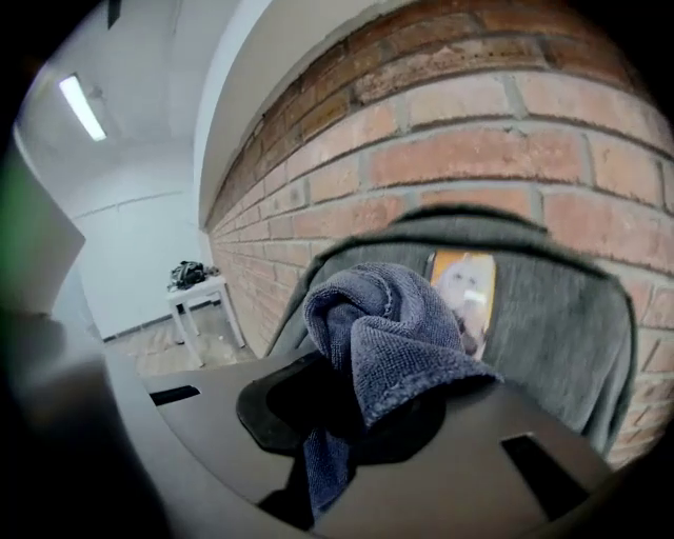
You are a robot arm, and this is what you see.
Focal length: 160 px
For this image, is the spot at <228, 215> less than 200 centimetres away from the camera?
Yep
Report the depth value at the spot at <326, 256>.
16.0 centimetres
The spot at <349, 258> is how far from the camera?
14.7 centimetres
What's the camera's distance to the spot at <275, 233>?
38.3 centimetres
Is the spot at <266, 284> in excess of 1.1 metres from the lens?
Nope
